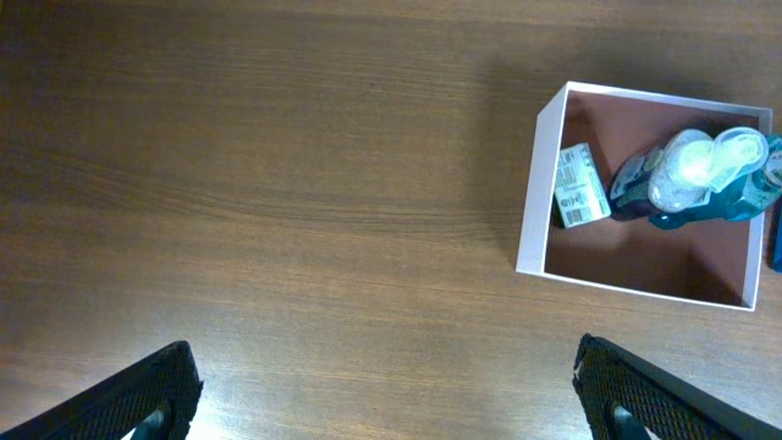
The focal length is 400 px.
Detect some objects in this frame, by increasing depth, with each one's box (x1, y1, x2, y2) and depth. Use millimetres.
1. teal bottle: [649, 134, 782, 230]; 321 mm
2. bottle with white cap: [610, 127, 769, 220]; 323 mm
3. white box: [517, 82, 772, 310]; 407 mm

